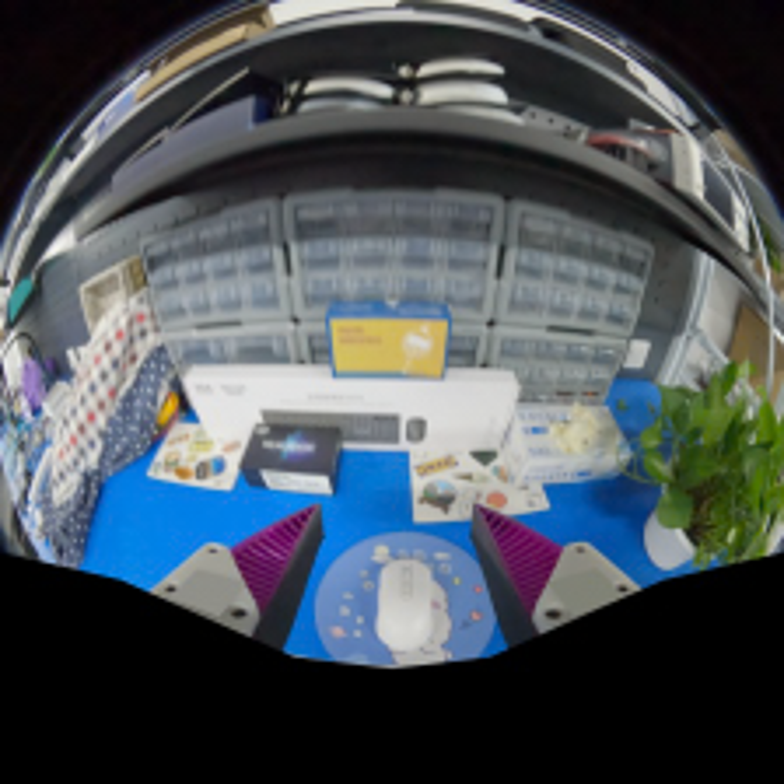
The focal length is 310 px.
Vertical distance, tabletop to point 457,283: 25.8cm
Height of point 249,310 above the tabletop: 22.0cm
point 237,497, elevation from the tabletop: 0.0cm
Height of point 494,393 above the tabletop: 12.0cm
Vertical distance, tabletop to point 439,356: 17.9cm
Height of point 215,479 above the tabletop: 0.0cm
